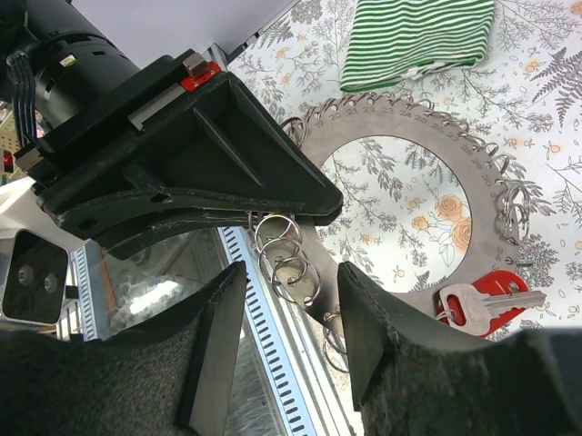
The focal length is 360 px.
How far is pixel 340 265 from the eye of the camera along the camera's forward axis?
0.468 ft

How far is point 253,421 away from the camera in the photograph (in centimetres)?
48.1

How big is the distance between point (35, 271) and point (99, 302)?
1.995ft

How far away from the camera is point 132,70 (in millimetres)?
179

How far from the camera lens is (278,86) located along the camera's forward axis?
0.600m

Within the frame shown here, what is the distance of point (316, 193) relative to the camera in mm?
162

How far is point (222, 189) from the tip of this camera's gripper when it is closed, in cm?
4.7

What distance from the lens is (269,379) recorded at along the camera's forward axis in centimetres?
48.2

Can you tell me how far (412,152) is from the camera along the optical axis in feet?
1.510

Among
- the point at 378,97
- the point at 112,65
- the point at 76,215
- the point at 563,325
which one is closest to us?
the point at 76,215

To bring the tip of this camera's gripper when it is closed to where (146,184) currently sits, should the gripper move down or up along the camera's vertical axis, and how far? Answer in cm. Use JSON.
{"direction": "up", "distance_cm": 3.4}

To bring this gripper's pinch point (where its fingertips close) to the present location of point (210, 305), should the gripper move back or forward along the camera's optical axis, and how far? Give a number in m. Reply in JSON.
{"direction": "back", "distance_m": 0.055}

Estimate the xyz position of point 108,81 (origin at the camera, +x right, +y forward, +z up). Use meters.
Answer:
(-0.088, 0.168, 0.067)

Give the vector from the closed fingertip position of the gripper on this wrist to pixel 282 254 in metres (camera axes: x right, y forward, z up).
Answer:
(-0.005, 0.015, 0.004)

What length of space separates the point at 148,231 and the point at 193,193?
0.042m

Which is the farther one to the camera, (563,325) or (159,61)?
(563,325)

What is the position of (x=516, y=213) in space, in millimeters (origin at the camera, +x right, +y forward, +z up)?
(114, 181, 4)

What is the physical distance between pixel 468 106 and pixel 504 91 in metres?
0.041

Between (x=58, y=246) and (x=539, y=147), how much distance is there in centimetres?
45.6

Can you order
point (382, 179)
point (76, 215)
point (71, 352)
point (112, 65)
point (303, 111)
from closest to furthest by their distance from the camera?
point (71, 352)
point (76, 215)
point (112, 65)
point (382, 179)
point (303, 111)

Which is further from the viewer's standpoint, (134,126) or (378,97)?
(378,97)

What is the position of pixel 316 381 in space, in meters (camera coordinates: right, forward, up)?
(0.029, 0.449, -0.201)

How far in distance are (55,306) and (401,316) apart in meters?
0.176

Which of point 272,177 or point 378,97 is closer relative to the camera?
point 272,177

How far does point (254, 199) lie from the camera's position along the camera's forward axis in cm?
15.9

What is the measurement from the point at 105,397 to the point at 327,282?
122 mm

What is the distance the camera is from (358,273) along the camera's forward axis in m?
0.125
